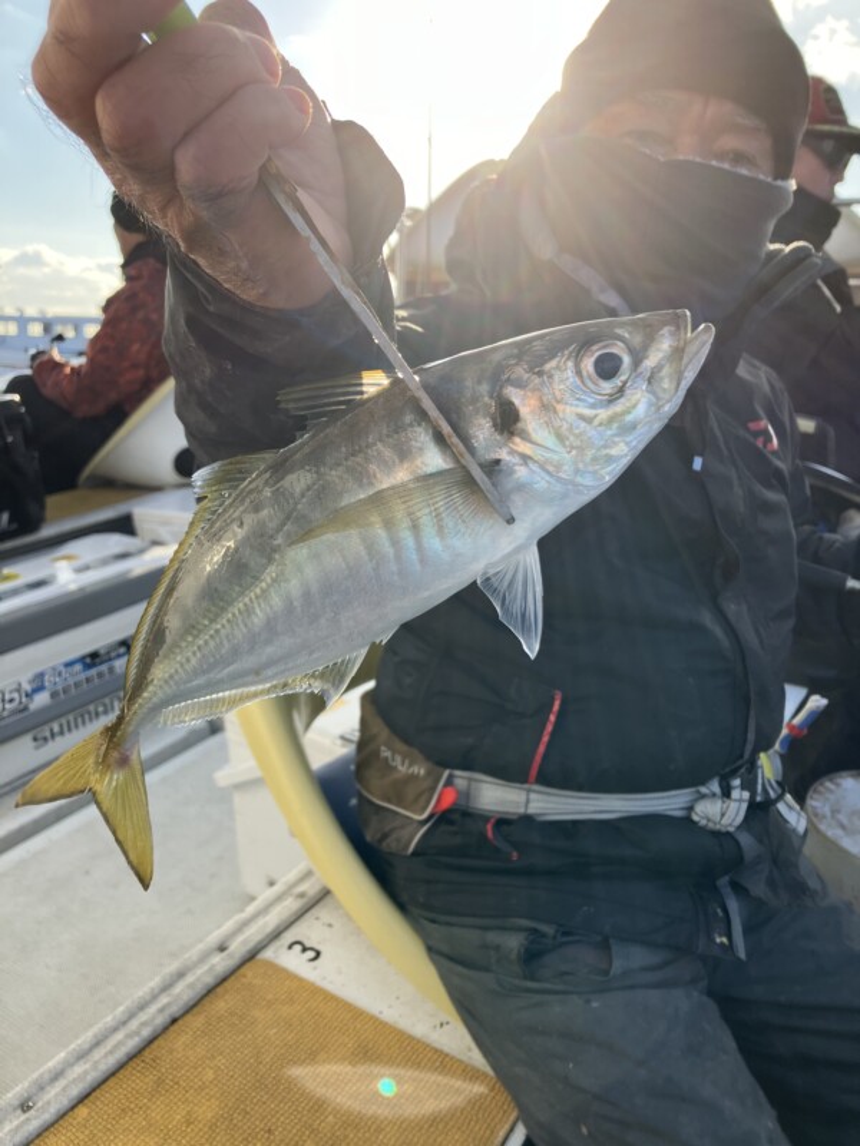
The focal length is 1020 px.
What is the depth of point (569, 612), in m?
0.799
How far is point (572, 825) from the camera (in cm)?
77.8
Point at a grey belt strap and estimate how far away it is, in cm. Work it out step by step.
Location: (619, 805)
Edge pixels: (459, 797), (800, 811)
Span in pixels = sqrt((800 - 459)^2 + (811 - 797)^2) = 341 px
True span: about 26.1 cm
Depth = focal length * true span / span in pixels = 1020 * 26.1 / 341 = 78.1 cm
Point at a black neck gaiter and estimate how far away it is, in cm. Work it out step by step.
Location: (648, 222)
Edge pixels: (502, 174), (763, 257)
Span in pixels = sqrt((763 - 502)^2 + (257 - 174)^2) = 274 px
True span: about 22.5 cm
Depth = focal length * true span / span in pixels = 1020 * 22.5 / 274 = 83.8 cm
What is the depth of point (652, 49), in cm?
92.1
